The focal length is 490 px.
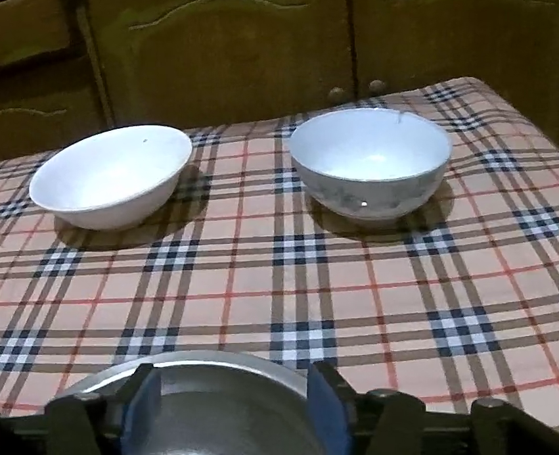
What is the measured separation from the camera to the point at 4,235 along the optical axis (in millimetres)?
431

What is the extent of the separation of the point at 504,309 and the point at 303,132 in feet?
0.69

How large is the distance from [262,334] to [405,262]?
0.395 ft

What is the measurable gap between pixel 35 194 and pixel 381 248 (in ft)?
0.96

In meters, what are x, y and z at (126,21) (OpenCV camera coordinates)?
(-0.214, -0.301, 0.641)

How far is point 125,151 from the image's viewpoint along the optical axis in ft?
1.54

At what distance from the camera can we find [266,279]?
34.7cm

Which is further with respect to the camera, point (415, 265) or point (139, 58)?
point (139, 58)

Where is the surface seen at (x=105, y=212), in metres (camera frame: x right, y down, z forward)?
(-0.135, -0.012, 0.366)

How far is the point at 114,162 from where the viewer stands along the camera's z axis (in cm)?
46.6

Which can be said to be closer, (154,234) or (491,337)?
(491,337)

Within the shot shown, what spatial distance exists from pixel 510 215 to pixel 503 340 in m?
0.14

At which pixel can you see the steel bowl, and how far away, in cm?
[203, 453], 21.8 cm

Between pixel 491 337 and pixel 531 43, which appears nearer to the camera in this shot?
pixel 491 337

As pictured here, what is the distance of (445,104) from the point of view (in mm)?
590

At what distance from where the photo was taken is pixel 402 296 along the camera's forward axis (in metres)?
0.32

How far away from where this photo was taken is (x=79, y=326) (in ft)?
1.05

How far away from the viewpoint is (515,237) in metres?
0.35
